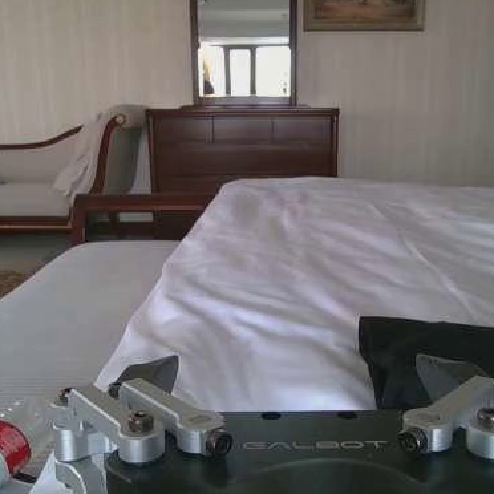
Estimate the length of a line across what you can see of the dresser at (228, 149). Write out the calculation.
Physical span ≈ 114.2 cm
Endpoints: (149, 149), (336, 149)
Apparent span = 336 − 149 = 187 px
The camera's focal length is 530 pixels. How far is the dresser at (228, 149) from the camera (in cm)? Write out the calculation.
Depth = focal length × physical span ÷ apparent span = 530 × 114.2 ÷ 187 = 323.7 cm
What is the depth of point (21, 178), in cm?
356.0
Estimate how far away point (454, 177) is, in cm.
372.7
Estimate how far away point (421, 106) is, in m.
3.61
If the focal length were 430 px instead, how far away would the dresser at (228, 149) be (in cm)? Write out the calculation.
Depth = focal length × physical span ÷ apparent span = 430 × 114.2 ÷ 187 = 262.6 cm
